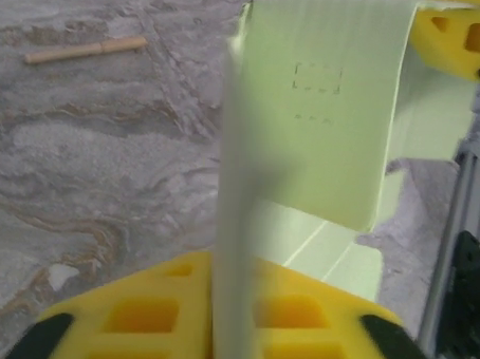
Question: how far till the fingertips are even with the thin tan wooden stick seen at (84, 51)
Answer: About 0.348 m.

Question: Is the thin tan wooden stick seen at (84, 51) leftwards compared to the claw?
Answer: Yep.

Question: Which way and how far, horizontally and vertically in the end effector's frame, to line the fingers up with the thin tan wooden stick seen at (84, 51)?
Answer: Left by 0.137 m and down by 0.051 m.

